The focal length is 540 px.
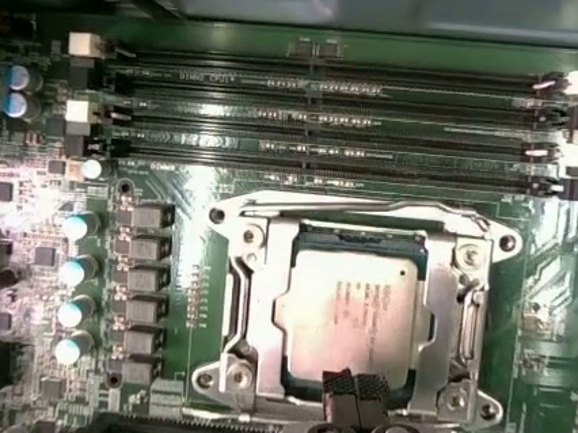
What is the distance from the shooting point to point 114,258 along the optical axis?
0.185 meters

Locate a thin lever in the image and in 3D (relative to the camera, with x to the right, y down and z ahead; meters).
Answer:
[364,208], at (0.024, -0.003, 0.170)

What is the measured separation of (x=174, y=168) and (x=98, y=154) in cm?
2.4

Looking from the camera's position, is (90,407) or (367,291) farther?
(90,407)

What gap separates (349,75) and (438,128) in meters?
0.033

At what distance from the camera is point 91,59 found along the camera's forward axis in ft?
0.537

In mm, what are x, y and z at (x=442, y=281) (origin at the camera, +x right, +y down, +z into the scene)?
(48, 20, 165)

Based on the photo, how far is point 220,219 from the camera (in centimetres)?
18.0

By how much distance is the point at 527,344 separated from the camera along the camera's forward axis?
171 millimetres

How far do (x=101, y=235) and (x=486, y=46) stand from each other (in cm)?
14.0

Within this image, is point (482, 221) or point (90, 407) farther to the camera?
point (90, 407)

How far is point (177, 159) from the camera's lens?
0.178 m

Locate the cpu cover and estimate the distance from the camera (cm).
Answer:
[251, 295], 17.5 cm

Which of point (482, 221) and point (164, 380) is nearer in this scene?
point (482, 221)

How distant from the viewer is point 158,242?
0.577ft

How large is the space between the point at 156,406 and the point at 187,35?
0.409 ft

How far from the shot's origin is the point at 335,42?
167mm

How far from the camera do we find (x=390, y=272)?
16.6 centimetres

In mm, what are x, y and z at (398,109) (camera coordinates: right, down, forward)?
(35, -34, 166)
